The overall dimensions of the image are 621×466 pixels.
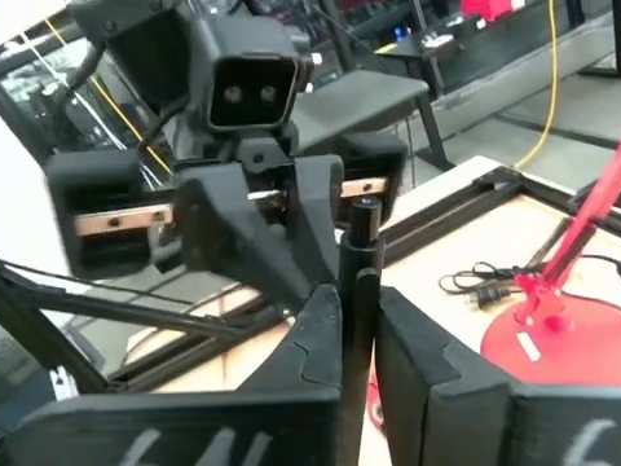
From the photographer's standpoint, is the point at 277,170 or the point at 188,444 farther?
the point at 277,170

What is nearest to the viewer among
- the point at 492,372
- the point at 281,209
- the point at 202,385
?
the point at 492,372

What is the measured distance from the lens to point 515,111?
2.946 m

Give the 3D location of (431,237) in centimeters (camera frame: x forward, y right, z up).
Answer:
(66.0, 19.2, -0.7)

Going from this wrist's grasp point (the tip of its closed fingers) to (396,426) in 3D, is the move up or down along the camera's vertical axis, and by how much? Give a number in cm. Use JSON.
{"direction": "down", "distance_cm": 2.1}

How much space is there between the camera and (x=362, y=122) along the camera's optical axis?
91.5 centimetres

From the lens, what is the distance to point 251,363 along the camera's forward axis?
1.972ft

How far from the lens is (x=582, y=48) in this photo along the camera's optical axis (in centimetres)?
331.5

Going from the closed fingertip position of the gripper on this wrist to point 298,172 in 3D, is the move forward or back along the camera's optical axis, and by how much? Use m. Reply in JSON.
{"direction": "forward", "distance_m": 0.102}

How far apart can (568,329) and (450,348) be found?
410 millimetres

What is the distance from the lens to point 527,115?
2.827m

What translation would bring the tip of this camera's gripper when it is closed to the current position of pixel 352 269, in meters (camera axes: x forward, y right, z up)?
(-0.013, -0.004, 0.010)

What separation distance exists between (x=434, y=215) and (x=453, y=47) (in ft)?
5.885

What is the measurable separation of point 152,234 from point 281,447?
0.191m

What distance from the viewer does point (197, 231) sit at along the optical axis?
0.698ft

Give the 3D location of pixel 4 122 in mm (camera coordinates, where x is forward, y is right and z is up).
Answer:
(3076, -2222, 804)

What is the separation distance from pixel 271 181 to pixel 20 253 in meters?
3.597

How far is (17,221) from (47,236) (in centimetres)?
22.0

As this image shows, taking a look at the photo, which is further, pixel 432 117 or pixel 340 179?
pixel 432 117

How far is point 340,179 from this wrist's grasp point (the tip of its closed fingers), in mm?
118

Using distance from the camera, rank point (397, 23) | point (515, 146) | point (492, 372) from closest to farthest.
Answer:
point (492, 372) → point (515, 146) → point (397, 23)

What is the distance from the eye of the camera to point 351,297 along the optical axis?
9.7 centimetres

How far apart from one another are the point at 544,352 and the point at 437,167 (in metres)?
2.517

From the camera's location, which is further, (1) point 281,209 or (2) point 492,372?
(1) point 281,209

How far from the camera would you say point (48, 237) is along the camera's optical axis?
3.257 meters

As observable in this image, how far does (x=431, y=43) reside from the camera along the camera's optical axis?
222.9cm

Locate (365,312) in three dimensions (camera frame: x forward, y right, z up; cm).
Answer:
(9.7, 1.3, -1.8)
